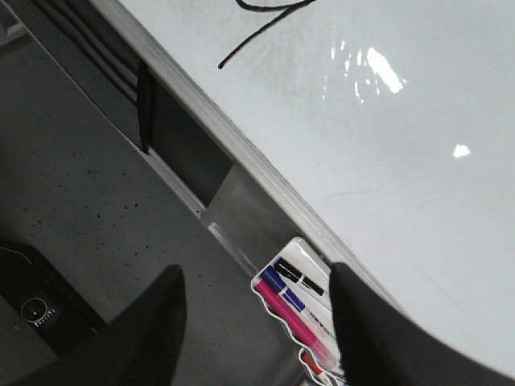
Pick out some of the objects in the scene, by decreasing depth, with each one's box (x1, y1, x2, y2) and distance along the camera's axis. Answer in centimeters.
- white pen tray: [250, 237, 347, 386], 45.8 cm
- black marker: [274, 258, 331, 309], 45.8 cm
- blue marker: [260, 266, 339, 352], 44.7 cm
- pink marker: [254, 279, 337, 371], 44.2 cm

